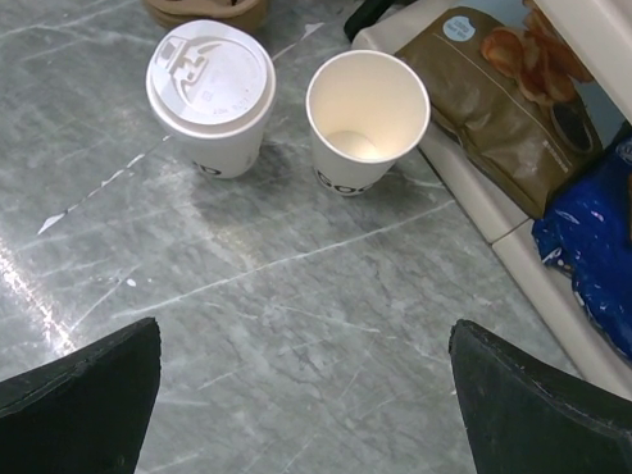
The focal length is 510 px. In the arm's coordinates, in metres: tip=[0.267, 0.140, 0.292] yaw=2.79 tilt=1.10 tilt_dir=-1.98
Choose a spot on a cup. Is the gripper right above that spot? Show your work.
Cup: pixel (367, 100)
Spot straight below the gripper: (288, 363)
Gap right in the picture ≈ 0.060 m
Gap up in the picture ≈ 0.208 m
Picture right, in the arm's axes = (cos(yaw), sin(yaw)) = (cos(2.79), sin(2.79)) = (-0.939, 0.344)
Picture up, in the arm's axes = (-sin(yaw), cos(yaw)) = (-0.344, -0.939)
Move = gap right × picture right + gap up × picture up = 0.060 × (-0.939, 0.344) + 0.208 × (-0.344, -0.939) = (-0.128, -0.175) m
Target = tip + move = (0.267, 0.140) + (-0.128, -0.175) = (0.139, -0.035) m
Length of the move = √((-0.128)² + (-0.175)²) = 0.217 m
Lined up (within 0.02 m)? 0.217 ≥ 0.02, so no
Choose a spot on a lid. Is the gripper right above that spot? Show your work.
Lid: pixel (207, 68)
Spot straight below the gripper: (288, 363)
Gap right in the picture ≈ -0.061 m
Gap up in the picture ≈ 0.194 m
Picture right, in the arm's axes = (cos(yaw), sin(yaw)) = (cos(2.79), sin(2.79)) = (-0.939, 0.344)
Picture up, in the arm's axes = (-sin(yaw), cos(yaw)) = (-0.344, -0.939)
Move = gap right × picture right + gap up × picture up = -0.061 × (-0.939, 0.344) + 0.194 × (-0.344, -0.939) = (-0.009, -0.203) m
Target = tip + move = (0.267, 0.140) + (-0.009, -0.203) = (0.258, -0.063) m
Length of the move = √((-0.009)² + (-0.203)²) = 0.203 m
Lined up (within 0.02 m)? 0.203 ≥ 0.02, so no
